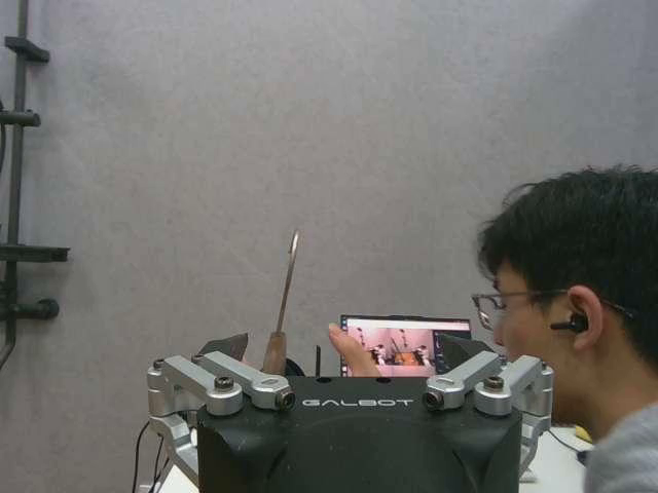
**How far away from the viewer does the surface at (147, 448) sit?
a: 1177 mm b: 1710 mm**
a: 1177 mm

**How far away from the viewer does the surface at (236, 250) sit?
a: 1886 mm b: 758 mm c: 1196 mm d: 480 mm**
c: 1196 mm

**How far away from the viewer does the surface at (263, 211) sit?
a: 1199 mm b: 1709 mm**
a: 1199 mm

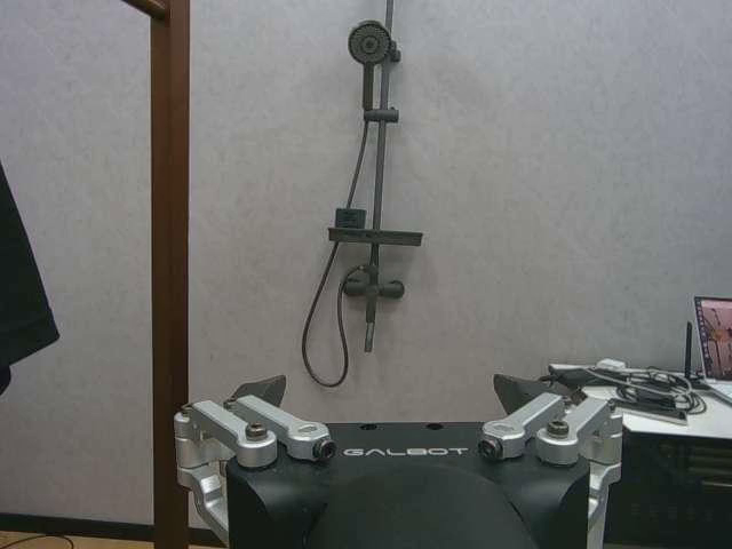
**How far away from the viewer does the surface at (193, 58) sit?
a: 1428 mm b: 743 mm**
a: 1428 mm

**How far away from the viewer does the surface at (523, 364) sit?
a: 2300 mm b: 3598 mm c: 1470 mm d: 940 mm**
c: 1470 mm

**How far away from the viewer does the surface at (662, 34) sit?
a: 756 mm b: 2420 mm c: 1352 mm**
c: 1352 mm

